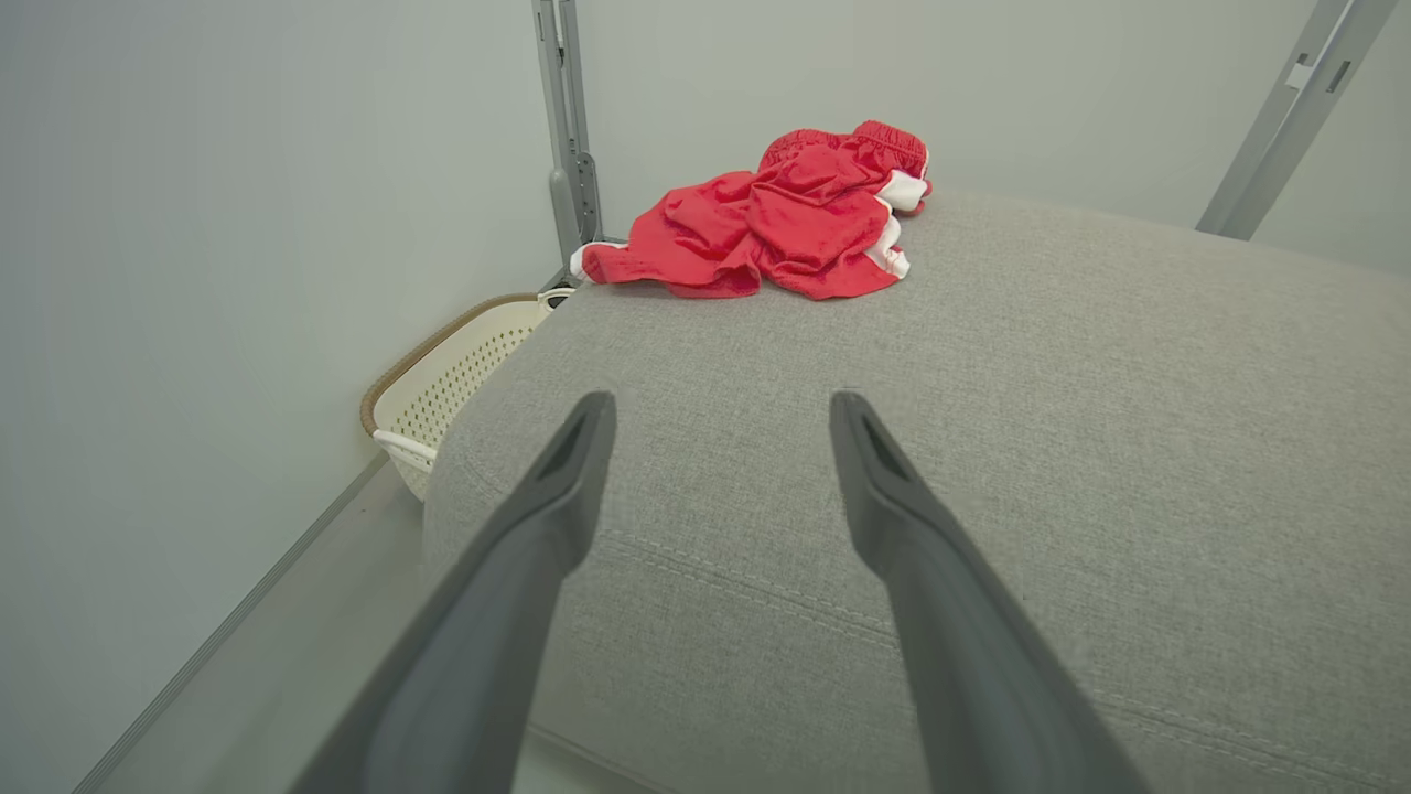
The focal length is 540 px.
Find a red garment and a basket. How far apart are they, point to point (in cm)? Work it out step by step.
Red garment: at (790, 224), depth ≈ 37.8 cm
Basket: at (413, 400), depth ≈ 62.4 cm
Gap in the image plane ≈ 42.1 cm
Depth gap = 62.4 - 37.8 = 24.6 cm
Distance = sqrt(gap in the image plane^2 + depth gap^2) = sqrt(42.1^2 + 24.6^2) = 48.8 cm
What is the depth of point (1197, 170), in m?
0.688
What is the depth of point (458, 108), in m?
0.636
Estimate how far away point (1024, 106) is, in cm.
71.8
